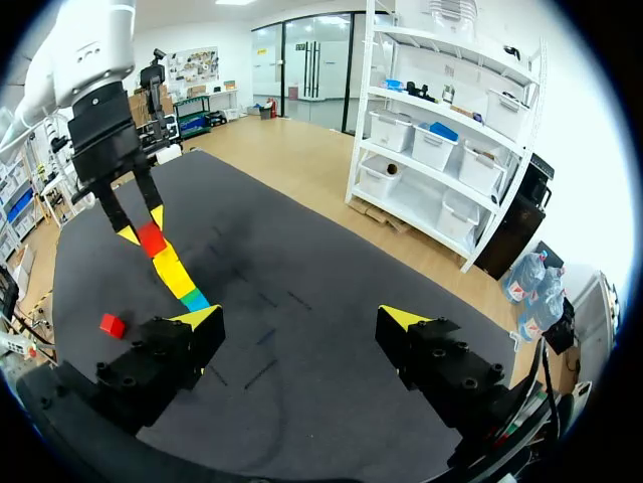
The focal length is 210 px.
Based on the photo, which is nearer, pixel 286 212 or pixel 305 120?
pixel 286 212

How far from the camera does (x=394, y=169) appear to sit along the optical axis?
1261mm

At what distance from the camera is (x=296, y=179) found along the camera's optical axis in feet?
6.31

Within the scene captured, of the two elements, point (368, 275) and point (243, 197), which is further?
point (243, 197)

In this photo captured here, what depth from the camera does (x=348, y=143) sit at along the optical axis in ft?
8.84

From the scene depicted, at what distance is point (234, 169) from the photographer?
0.60 metres

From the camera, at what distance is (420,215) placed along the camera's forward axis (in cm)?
135.9

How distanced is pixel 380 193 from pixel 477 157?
2.480 ft

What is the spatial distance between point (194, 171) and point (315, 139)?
247.2cm

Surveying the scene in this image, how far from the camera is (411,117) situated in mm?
1287

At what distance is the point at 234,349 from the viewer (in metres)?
0.24

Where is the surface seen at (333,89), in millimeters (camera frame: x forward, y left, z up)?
(2673, -376, 2214)

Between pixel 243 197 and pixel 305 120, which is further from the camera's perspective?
pixel 305 120

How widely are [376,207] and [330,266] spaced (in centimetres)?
133.6

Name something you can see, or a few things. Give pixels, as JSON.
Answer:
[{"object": "loose red cube", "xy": [114, 324]}]

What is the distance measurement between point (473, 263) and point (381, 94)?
1342mm

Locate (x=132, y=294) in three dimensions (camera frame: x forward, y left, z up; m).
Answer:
(0.276, 0.320, -0.108)

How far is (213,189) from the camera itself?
0.52 m
